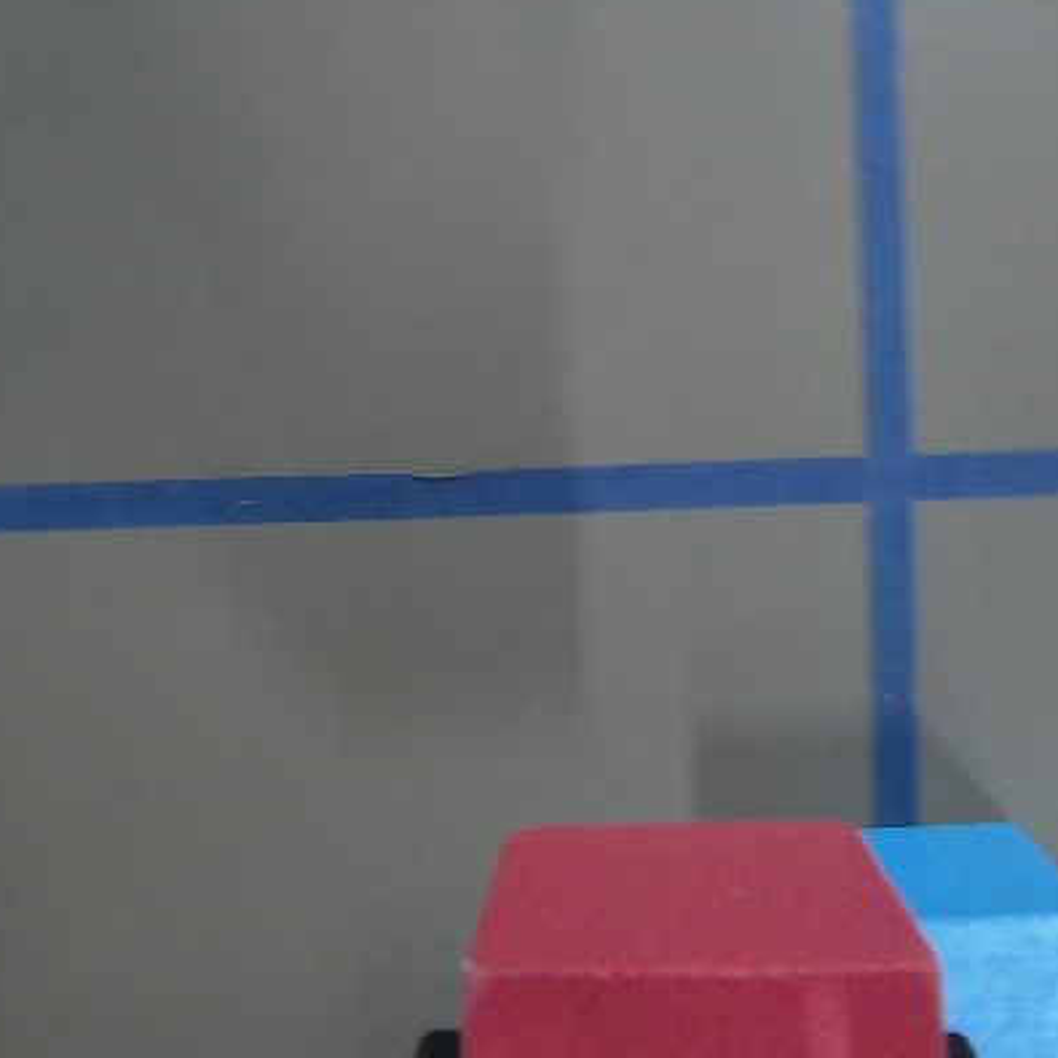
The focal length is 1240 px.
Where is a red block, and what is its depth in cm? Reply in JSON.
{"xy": [697, 938], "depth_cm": 14.5}
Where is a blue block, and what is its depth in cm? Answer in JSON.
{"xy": [1013, 930], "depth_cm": 21.8}
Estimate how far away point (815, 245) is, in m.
0.27
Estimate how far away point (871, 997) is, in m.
0.14
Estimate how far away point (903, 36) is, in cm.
26.6
